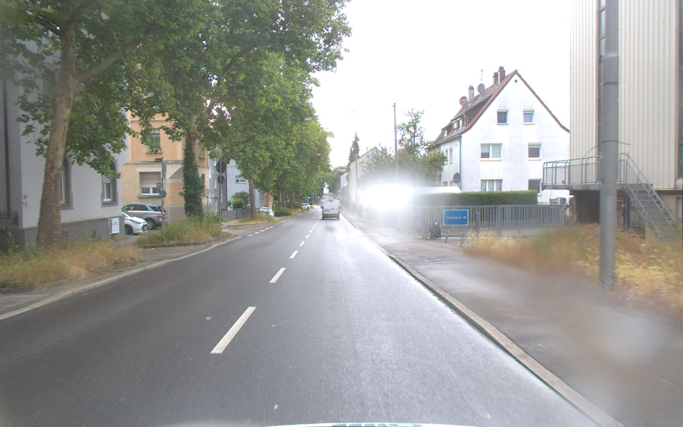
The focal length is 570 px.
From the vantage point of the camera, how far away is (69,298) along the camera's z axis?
31.9ft

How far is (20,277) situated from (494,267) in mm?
10312

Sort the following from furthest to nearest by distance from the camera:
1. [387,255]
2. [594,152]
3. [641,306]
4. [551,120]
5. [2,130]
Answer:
[551,120] → [594,152] → [2,130] → [387,255] → [641,306]

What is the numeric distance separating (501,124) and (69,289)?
42433 mm

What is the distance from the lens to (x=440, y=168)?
1946 inches

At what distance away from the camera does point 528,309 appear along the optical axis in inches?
329

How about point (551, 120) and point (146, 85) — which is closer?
point (146, 85)

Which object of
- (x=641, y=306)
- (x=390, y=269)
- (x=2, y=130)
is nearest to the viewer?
(x=641, y=306)

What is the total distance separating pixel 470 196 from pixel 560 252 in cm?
2979

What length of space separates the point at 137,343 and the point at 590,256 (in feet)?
25.2

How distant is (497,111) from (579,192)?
2144 centimetres

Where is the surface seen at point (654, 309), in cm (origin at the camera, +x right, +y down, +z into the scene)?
(411, 127, 769)

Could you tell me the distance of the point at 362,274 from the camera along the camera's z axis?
1392 cm

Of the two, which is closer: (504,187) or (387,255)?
(387,255)

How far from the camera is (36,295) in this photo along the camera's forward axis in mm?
9835

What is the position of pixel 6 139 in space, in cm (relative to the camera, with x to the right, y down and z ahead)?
(-1269, -250, 2143)

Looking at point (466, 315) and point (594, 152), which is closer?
point (466, 315)

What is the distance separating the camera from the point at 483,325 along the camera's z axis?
7616 mm

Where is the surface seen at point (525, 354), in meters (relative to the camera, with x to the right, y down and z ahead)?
(1.94, 1.50, 6.26)

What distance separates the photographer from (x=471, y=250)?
17.2 metres

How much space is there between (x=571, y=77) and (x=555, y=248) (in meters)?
18.5

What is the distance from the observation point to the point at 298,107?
49.8 meters

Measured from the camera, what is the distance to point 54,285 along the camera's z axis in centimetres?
1042
